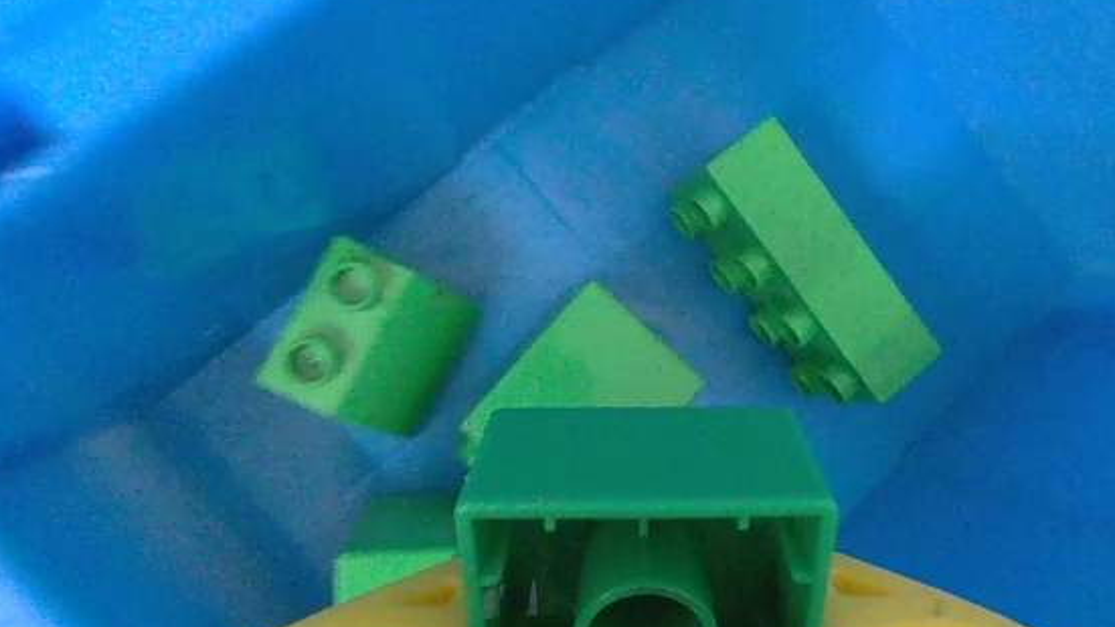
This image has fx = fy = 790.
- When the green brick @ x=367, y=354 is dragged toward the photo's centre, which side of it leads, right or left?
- Right.
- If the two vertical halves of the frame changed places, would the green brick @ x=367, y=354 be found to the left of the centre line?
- No.
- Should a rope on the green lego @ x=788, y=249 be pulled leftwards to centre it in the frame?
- Yes.
